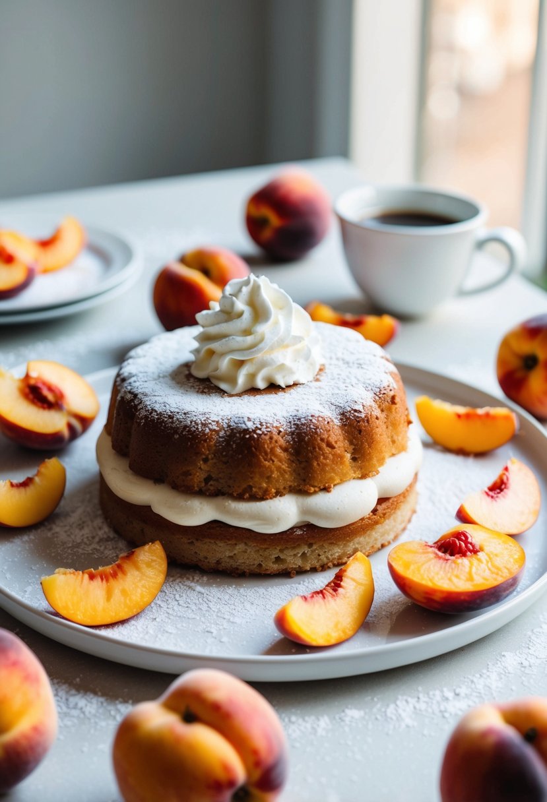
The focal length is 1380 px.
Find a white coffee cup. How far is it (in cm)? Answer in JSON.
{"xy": [418, 247], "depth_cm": 90.2}
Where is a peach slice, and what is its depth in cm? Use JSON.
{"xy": [458, 568], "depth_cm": 62.2}
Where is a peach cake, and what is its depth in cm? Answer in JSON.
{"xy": [258, 441], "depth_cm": 65.7}
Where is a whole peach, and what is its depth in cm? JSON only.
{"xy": [194, 284], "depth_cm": 88.3}
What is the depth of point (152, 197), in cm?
121.3
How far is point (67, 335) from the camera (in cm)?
92.7
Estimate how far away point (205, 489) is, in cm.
66.6
